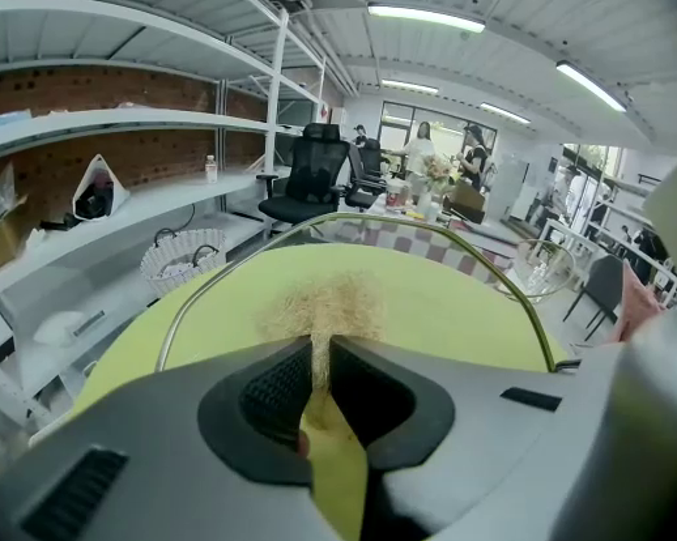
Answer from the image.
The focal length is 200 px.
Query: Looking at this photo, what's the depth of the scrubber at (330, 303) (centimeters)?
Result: About 10.9 centimeters.
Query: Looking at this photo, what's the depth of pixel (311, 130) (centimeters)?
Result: About 145.3 centimeters.
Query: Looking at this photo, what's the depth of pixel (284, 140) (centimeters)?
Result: About 217.0 centimeters.
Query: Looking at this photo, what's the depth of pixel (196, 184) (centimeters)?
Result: About 97.2 centimeters.
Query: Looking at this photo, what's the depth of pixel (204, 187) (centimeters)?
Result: About 93.3 centimeters.
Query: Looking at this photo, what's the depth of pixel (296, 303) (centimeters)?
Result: About 10.9 centimeters.
